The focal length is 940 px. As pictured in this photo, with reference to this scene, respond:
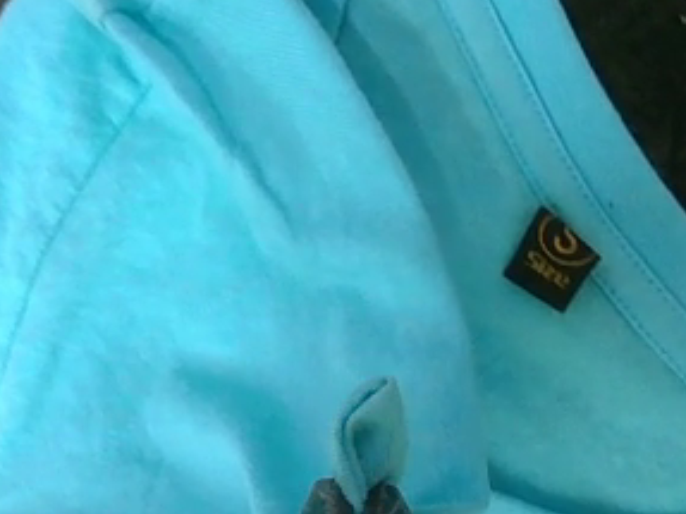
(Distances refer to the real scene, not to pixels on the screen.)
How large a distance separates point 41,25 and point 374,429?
133 mm

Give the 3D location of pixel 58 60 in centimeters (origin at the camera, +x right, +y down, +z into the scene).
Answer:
(-6.5, -4.4, 22.5)

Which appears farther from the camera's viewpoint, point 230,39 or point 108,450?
point 108,450

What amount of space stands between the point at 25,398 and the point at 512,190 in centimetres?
13.0

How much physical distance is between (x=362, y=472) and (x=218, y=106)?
0.097 meters

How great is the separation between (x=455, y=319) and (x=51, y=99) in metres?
0.110

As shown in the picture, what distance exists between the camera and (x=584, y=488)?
0.643 ft

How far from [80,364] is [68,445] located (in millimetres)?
21

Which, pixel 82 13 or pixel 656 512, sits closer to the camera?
pixel 656 512

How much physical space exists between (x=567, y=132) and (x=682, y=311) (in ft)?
0.141

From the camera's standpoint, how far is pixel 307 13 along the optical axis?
0.201 meters

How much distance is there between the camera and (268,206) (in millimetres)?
202

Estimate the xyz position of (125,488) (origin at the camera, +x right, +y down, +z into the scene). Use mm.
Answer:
(-53, 57, 224)

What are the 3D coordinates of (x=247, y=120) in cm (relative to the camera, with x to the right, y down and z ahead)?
(-2.0, -2.8, 20.5)

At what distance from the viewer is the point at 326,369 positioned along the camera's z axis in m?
0.199

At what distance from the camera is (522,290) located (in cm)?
19.7

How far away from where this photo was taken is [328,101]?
19.7 centimetres

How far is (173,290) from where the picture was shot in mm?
219

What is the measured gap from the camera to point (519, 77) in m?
0.197

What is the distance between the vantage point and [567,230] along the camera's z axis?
19.3 centimetres

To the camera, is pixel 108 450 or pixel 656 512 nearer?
pixel 656 512
